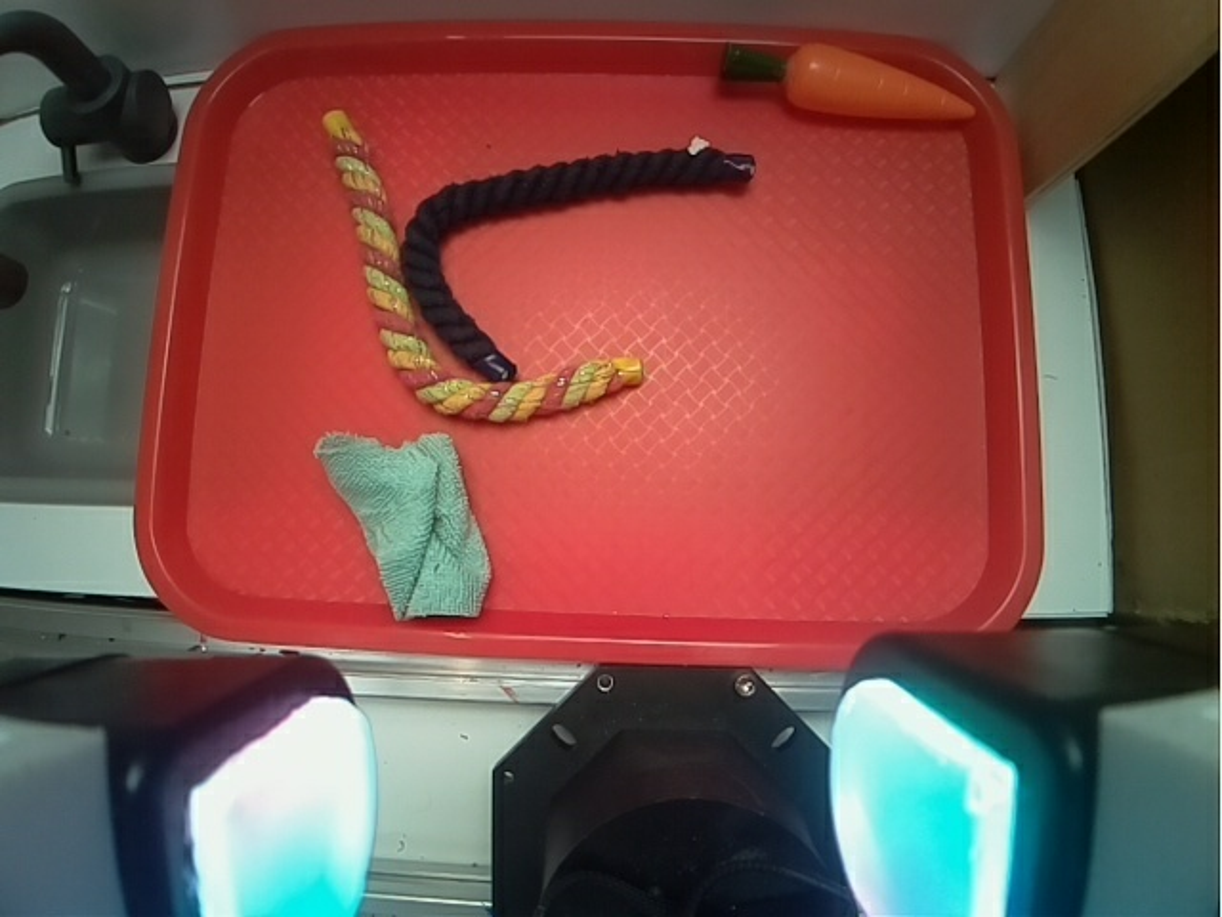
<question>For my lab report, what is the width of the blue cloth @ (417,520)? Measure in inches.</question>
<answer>1.8</answer>
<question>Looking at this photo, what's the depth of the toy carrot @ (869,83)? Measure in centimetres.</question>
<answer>27.5</answer>
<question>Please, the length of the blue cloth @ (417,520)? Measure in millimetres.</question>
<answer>81</answer>
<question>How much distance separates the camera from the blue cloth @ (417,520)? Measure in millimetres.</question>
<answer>259</answer>
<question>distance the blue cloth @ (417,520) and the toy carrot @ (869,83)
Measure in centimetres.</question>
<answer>28.1</answer>
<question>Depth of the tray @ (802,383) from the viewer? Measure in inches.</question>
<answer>10.9</answer>
